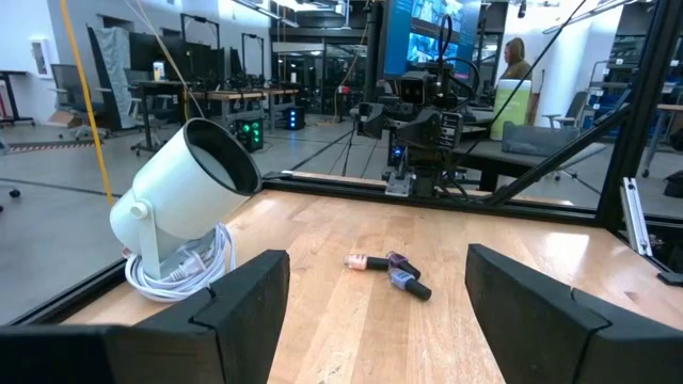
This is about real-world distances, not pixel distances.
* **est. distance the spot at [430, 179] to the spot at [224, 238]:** 45.1 cm
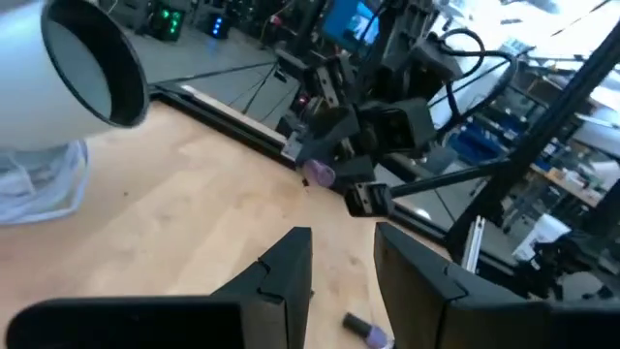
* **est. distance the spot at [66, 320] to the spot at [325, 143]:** 27.2 cm
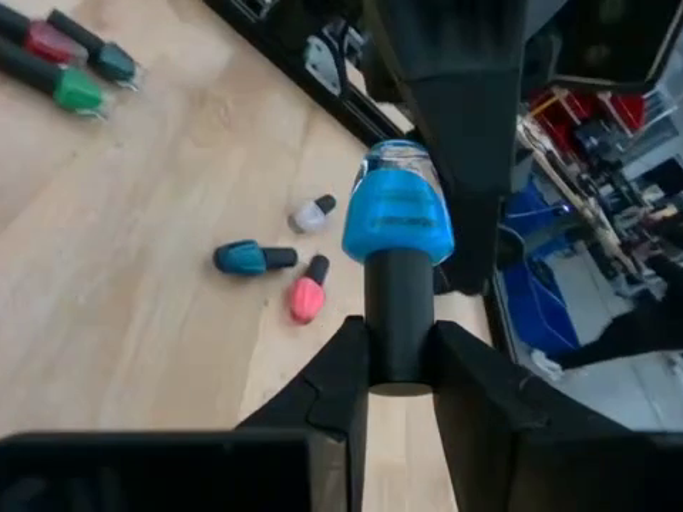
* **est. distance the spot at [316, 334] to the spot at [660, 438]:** 29.8 cm
